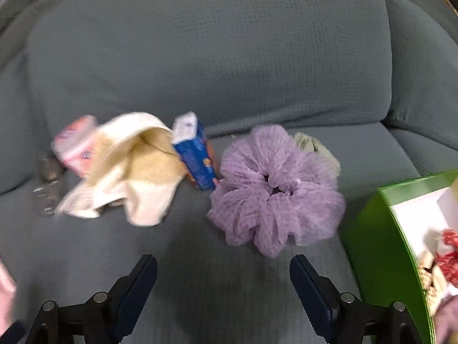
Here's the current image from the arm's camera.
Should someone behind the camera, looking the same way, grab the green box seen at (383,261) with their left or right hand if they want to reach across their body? left
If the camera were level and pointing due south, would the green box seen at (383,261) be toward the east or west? west
